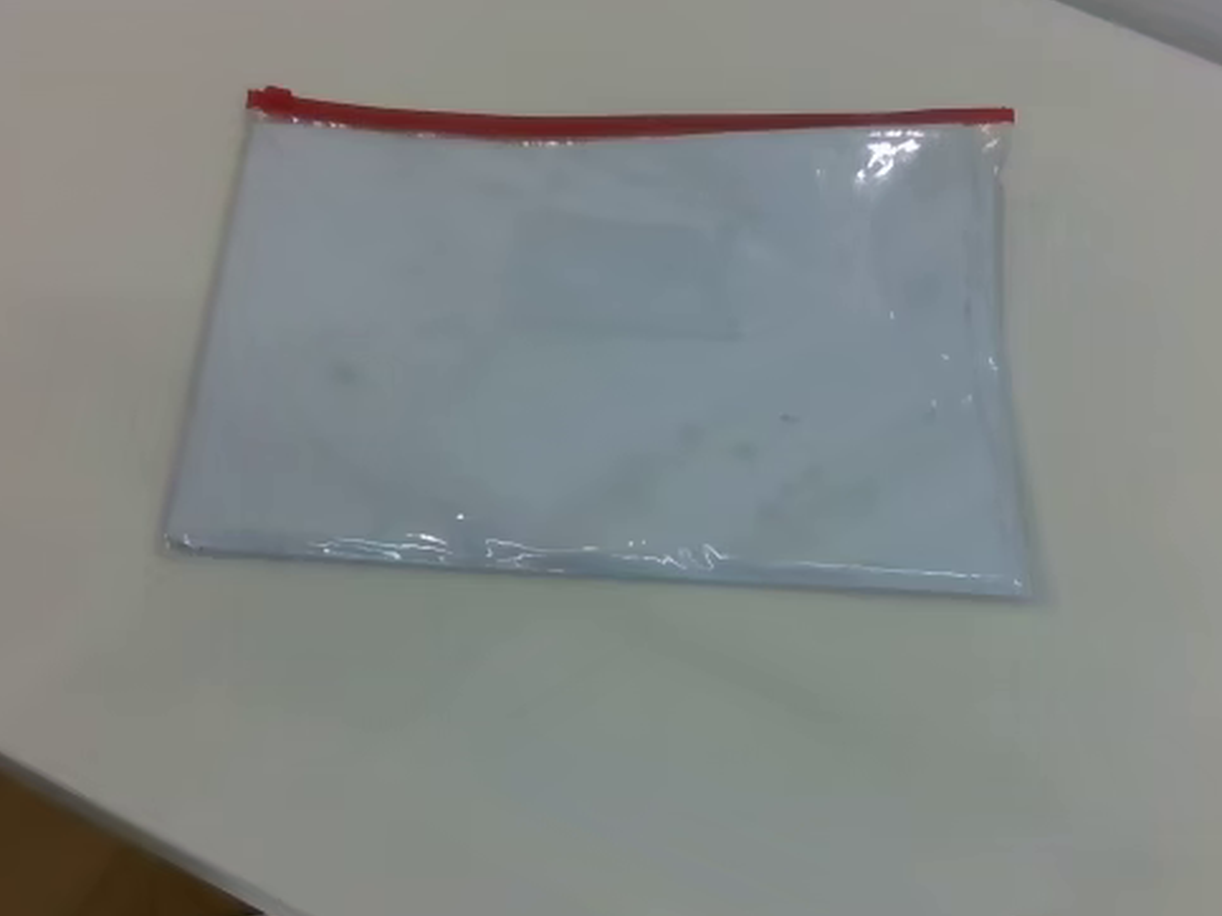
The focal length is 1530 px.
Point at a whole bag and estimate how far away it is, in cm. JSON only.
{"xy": [618, 345], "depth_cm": 61.3}
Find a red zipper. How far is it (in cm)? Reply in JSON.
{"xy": [618, 122], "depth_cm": 67.8}
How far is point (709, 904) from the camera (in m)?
0.494
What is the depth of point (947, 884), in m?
0.504
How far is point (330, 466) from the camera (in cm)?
57.2
